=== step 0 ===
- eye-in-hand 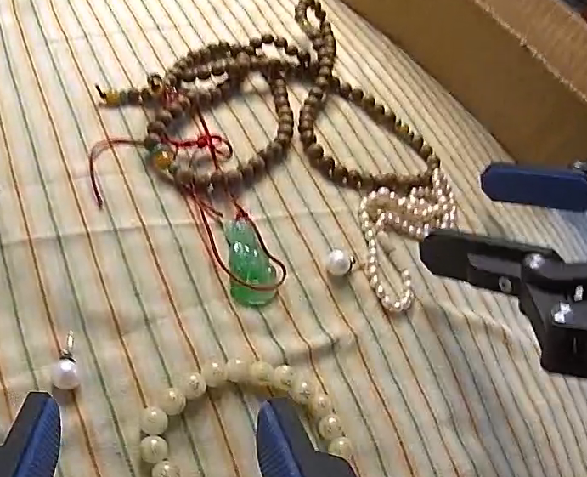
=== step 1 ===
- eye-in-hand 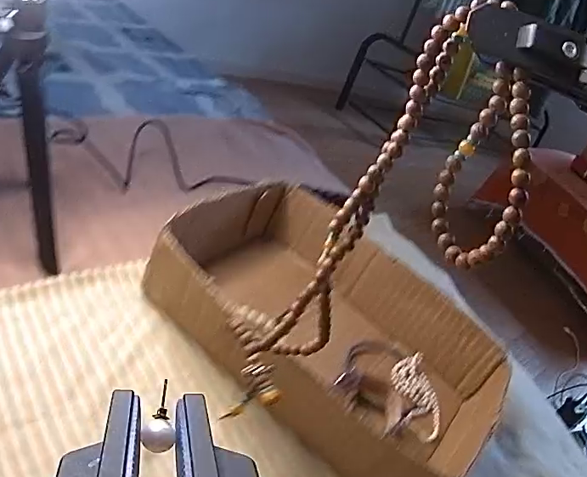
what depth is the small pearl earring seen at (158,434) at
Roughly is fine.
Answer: 0.12 meters
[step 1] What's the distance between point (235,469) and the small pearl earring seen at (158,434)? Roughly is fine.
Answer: 0.03 meters
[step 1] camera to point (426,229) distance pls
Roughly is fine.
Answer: 1.56 meters
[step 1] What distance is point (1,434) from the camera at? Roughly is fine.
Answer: 0.24 meters
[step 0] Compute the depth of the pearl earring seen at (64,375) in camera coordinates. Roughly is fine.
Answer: 0.13 meters
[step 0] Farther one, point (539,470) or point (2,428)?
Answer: point (539,470)
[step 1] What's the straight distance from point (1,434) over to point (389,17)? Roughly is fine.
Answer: 2.50 meters
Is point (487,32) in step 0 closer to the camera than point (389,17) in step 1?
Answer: yes
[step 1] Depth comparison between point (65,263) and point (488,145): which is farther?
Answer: point (488,145)
